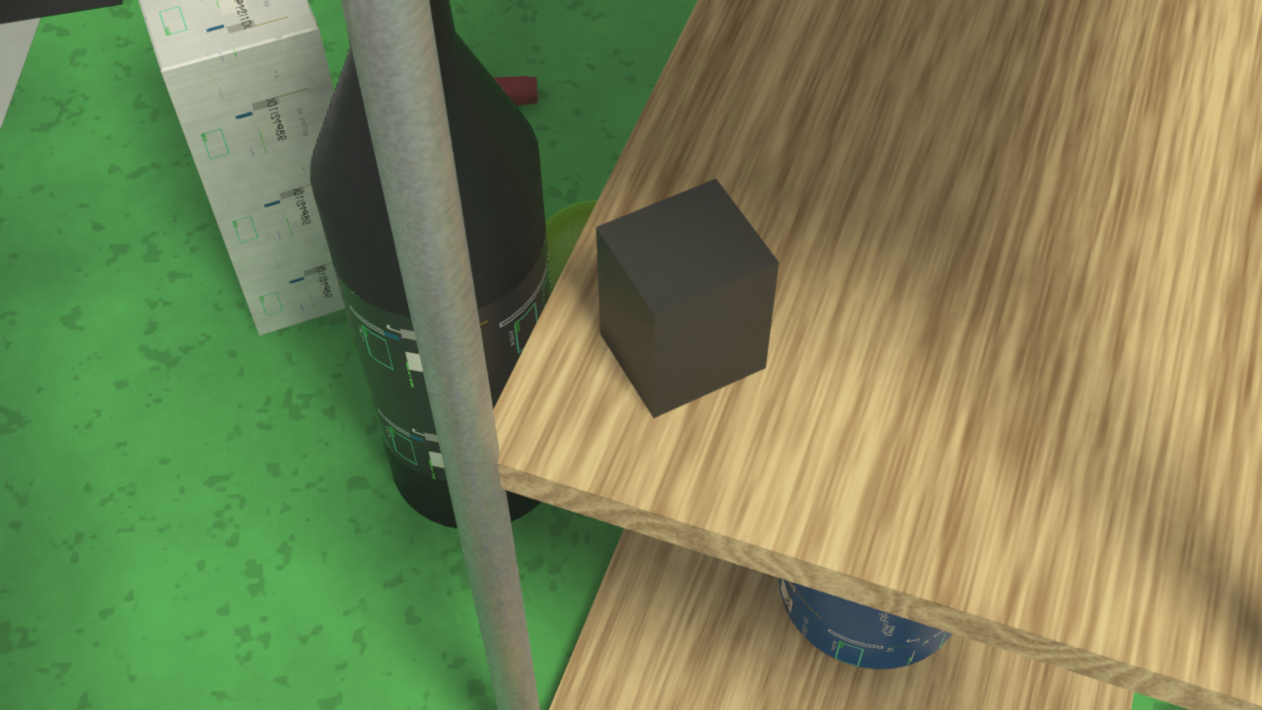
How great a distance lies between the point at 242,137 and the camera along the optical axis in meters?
0.568

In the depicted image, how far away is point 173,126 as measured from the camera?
742 mm

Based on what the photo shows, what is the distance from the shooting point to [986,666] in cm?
55.6

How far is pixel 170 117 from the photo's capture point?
2.447 ft

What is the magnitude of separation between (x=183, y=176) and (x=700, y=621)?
0.354 metres

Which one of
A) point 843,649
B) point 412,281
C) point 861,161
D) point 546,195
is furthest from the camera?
point 546,195

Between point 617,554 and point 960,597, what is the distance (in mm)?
266

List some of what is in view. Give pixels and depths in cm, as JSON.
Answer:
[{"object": "box", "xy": [254, 140], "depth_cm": 57.2}]

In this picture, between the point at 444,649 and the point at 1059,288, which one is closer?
the point at 1059,288

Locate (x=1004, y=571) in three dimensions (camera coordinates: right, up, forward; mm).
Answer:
(88, -51, 337)

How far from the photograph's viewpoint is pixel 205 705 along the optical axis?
562 millimetres

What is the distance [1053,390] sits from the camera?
0.367 metres

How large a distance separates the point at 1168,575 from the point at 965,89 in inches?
6.38

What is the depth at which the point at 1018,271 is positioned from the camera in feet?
1.275

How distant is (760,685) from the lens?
552 mm

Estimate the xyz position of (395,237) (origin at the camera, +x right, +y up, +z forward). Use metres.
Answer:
(-0.046, 0.023, 0.281)

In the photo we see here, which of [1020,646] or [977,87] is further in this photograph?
[977,87]

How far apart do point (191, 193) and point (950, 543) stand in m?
0.492
